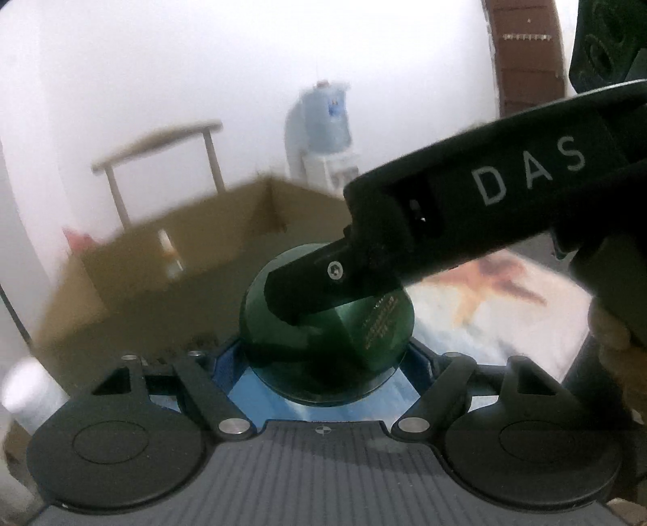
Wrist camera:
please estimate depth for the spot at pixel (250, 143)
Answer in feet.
5.2 feet or so.

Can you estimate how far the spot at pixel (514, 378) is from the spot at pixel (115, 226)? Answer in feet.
Roughly 6.0 feet in a straight line.

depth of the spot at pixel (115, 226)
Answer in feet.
Looks like 4.6 feet.

